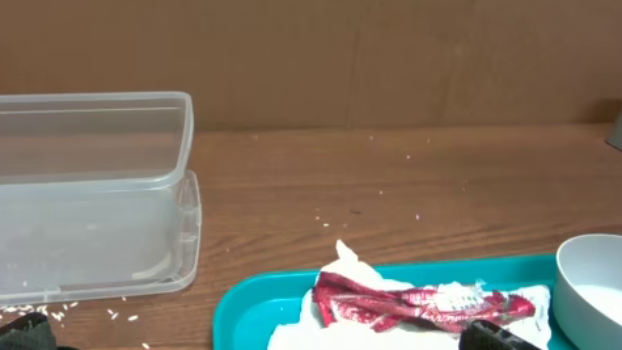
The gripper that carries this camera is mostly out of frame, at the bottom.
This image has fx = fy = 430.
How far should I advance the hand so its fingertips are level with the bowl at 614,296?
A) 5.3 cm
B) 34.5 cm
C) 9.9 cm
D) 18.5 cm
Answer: D)
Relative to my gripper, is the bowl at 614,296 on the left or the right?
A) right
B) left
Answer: A)
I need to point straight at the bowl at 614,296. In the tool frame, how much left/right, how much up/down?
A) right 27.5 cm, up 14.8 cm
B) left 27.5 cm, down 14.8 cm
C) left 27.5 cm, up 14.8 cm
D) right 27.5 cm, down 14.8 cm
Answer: D)
